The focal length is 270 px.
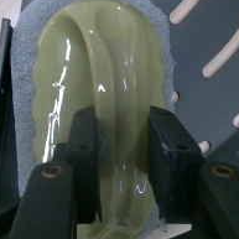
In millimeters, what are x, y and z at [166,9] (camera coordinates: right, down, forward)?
(29, -68, 166)

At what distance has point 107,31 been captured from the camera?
99 millimetres

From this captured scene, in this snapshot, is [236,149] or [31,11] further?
[236,149]

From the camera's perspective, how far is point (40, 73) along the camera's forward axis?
0.350ft

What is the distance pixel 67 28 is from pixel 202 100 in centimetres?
11.0

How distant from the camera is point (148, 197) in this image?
0.110m

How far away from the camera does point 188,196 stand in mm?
82

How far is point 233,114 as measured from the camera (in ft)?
0.607

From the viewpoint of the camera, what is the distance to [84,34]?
9.5 cm

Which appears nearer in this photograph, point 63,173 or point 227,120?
point 63,173

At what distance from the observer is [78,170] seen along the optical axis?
0.075 metres

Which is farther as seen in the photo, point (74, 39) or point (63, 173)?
point (74, 39)

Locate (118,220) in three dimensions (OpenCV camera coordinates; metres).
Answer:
(-0.001, 0.040, 0.106)

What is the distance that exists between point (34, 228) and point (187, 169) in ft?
0.148

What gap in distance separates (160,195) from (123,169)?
0.059 ft

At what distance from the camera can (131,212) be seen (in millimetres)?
108

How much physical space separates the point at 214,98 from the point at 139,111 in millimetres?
99

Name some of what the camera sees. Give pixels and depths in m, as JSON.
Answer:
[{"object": "olive scrubber", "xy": [99, 87], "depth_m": 0.095}]
